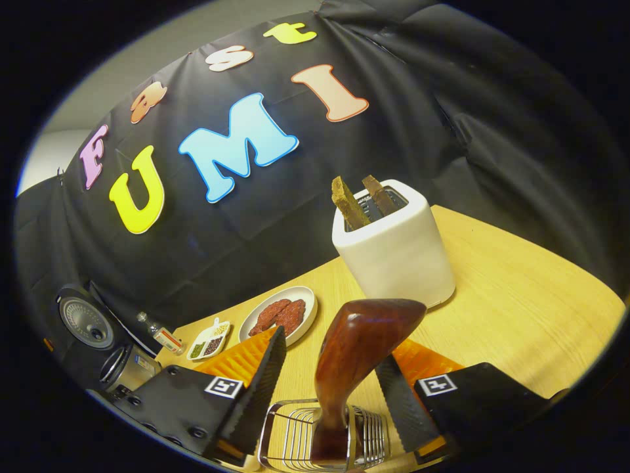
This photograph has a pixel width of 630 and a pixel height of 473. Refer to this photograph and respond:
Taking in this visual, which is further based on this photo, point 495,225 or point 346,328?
point 495,225

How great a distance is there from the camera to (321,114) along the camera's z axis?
56.4 cm

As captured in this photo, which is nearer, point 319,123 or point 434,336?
point 434,336

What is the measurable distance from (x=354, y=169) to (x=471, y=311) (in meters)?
0.552

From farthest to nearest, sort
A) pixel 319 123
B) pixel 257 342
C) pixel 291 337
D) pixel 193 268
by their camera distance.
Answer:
pixel 193 268
pixel 319 123
pixel 291 337
pixel 257 342

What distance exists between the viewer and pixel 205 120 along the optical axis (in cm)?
53.9

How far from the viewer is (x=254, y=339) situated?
4.64 inches

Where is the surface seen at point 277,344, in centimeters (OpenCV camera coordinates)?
(-2.5, 8.0, 11.9)

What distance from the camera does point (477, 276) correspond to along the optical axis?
22.3 cm

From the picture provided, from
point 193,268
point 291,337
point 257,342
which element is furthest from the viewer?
point 193,268

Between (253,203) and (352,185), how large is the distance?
0.312 meters

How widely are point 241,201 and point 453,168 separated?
0.706m

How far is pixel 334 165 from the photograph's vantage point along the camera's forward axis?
1.988 feet

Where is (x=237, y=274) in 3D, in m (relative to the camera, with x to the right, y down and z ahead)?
(-0.268, 0.145, 0.672)

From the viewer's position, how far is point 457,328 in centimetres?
17.6

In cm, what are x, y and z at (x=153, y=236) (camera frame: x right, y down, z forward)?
(-59.9, -0.3, 60.6)

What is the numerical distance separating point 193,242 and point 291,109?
59.2 cm

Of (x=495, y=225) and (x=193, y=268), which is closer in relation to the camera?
(x=495, y=225)

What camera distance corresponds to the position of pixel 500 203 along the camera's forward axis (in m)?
0.443

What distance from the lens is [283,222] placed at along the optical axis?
0.639 meters

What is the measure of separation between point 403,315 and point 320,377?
59 mm

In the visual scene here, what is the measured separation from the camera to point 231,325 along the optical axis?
20.13 inches

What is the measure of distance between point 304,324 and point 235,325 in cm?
28.5
